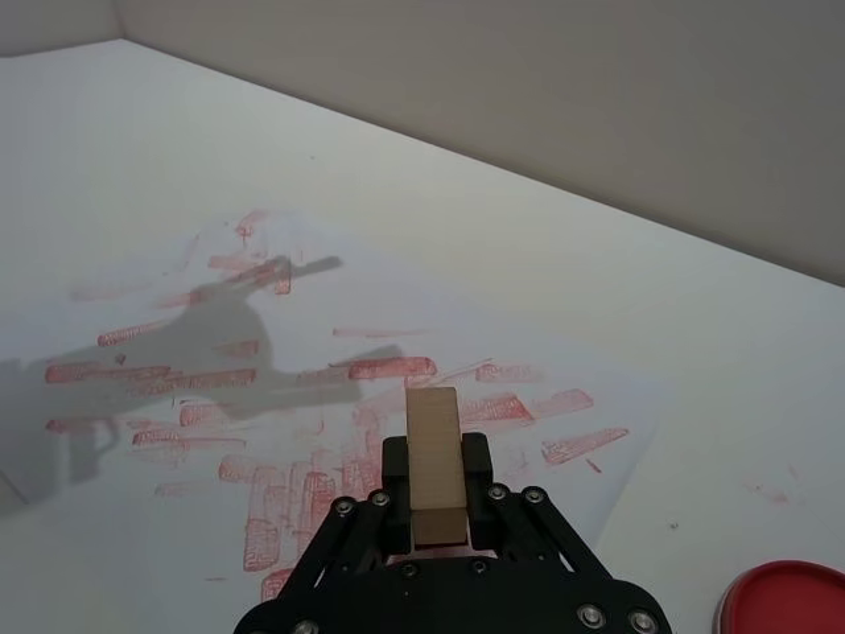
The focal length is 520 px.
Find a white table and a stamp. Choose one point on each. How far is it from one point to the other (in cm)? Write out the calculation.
White table: pixel (160, 119), depth ≈ 47.5 cm
Stamp: pixel (435, 465), depth ≈ 15.8 cm
Gap across the image ≈ 33.3 cm
Depth gap = 47.5 - 15.8 = 31.7 cm
Straight-line distance = √(gap across the image² + depth gap²) = √(33.3² + 31.7²) = 46.0 cm
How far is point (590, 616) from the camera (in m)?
0.096
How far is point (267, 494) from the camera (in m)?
0.200
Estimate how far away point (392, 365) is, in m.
0.256
